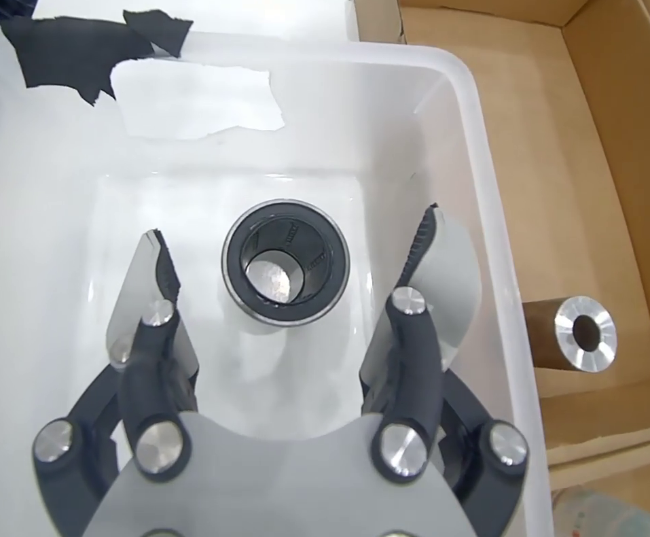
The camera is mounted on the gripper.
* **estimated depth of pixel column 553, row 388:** 22 cm.
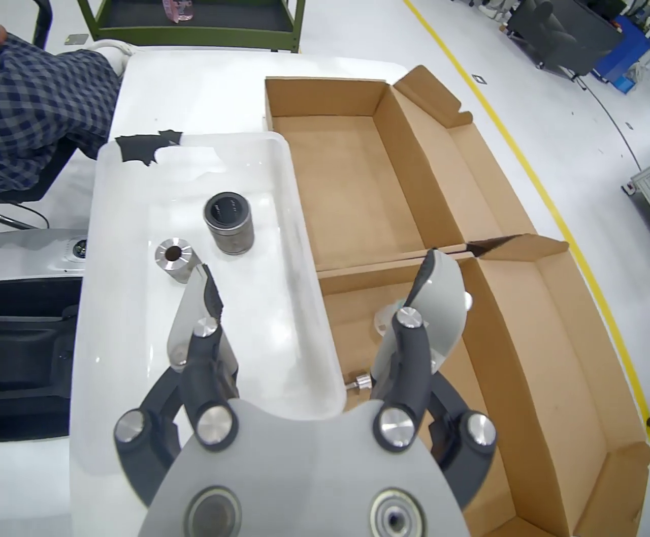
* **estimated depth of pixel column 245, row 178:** 33 cm.
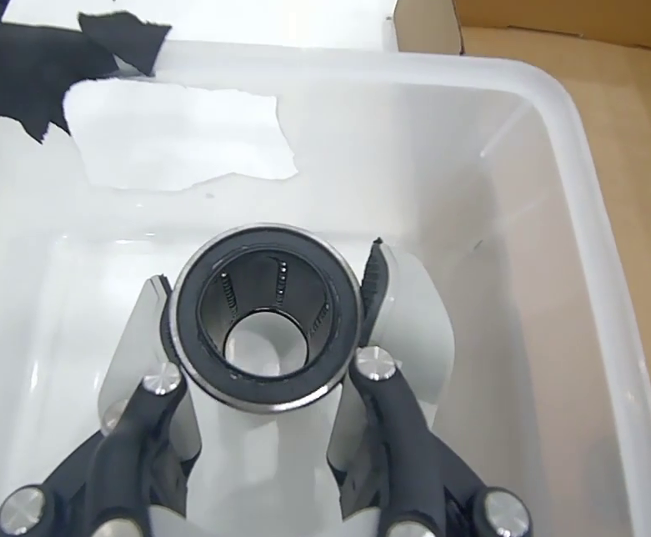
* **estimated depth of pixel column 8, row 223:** 15 cm.
